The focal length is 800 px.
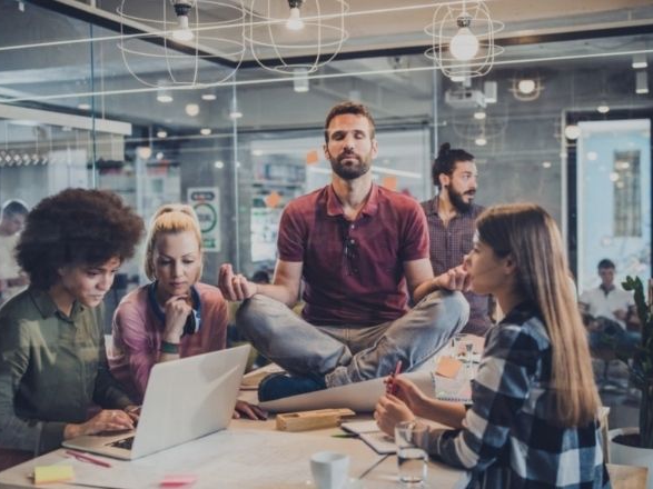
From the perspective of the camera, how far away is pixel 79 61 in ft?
9.12

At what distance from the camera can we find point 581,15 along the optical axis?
12.4 ft

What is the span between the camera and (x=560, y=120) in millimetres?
4203

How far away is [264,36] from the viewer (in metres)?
3.37

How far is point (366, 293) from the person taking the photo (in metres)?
2.64

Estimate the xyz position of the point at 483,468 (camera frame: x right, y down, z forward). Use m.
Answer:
(0.33, 0.47, 1.68)

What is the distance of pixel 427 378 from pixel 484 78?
2316 millimetres

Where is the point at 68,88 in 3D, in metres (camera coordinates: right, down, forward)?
(-0.84, -0.51, 2.64)

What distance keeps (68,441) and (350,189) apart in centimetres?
128

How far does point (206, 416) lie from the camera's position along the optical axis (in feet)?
6.35

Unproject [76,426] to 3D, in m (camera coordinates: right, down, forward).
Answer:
(-0.61, 0.44, 1.98)

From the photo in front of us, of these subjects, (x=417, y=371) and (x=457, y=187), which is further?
(x=457, y=187)

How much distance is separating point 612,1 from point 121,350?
112 inches

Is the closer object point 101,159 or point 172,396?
point 172,396

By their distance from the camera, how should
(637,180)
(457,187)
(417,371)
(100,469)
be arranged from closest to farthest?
1. (100,469)
2. (417,371)
3. (457,187)
4. (637,180)

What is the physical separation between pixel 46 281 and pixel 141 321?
338 millimetres

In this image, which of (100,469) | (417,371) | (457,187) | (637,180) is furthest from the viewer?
(637,180)

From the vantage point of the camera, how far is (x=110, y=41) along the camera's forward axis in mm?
2947

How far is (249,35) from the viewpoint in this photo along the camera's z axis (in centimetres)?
333

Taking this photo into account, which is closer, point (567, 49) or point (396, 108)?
point (567, 49)

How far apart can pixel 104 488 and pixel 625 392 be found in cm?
283

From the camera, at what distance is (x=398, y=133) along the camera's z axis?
4.64 meters

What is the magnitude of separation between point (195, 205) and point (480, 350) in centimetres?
227
